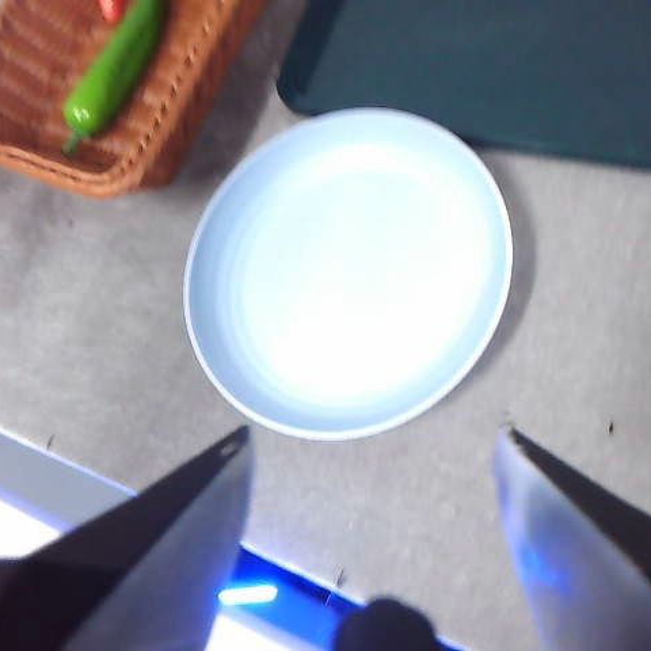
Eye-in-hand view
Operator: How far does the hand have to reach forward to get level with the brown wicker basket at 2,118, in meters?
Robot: 0.346 m
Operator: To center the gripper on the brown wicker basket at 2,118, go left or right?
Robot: left
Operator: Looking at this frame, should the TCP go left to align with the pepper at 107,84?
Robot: yes
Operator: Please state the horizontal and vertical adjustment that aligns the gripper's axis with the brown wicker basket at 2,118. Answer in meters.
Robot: 0.265 m to the left and 0.050 m up
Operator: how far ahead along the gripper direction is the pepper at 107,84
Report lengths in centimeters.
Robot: 34.6 cm
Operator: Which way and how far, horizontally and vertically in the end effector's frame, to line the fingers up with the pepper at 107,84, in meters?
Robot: 0.186 m to the left and 0.073 m up
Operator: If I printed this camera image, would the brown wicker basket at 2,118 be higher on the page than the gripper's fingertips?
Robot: yes
